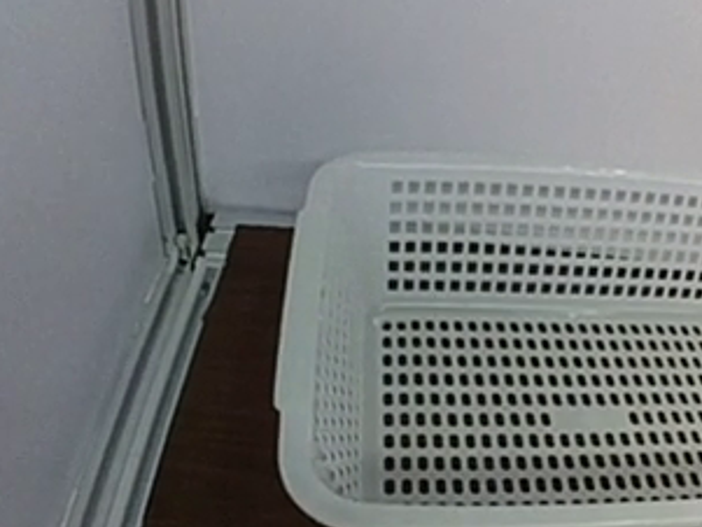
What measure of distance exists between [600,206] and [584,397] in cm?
12.6

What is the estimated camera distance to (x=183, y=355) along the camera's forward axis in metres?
0.520

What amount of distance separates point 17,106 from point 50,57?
0.144 feet

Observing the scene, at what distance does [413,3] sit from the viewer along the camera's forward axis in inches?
20.21

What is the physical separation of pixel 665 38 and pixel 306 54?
0.252 metres

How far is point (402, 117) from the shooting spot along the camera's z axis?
57.0cm

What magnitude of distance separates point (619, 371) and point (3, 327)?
0.368m

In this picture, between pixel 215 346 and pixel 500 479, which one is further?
pixel 215 346

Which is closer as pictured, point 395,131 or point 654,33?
point 654,33

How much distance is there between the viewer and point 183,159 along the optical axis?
59.5 cm

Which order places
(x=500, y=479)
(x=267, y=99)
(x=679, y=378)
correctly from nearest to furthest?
(x=500, y=479) < (x=679, y=378) < (x=267, y=99)

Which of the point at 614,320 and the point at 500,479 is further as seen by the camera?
the point at 614,320

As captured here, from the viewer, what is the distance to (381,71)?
0.548m

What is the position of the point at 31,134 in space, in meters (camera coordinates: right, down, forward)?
(-0.170, -0.069, 0.392)

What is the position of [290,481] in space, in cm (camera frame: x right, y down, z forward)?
(-2.6, 8.7, 30.9)

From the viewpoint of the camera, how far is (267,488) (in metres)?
0.428

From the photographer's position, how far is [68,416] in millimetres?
452

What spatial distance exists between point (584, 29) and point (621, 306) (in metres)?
0.195

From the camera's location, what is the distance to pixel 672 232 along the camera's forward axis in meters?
0.500

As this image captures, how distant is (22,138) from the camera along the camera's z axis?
15.16 inches

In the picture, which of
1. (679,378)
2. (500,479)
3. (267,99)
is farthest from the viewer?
(267,99)

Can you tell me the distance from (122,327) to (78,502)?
138 millimetres

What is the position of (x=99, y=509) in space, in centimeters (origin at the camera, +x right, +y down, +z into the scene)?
(-15.0, 13.8, 42.7)
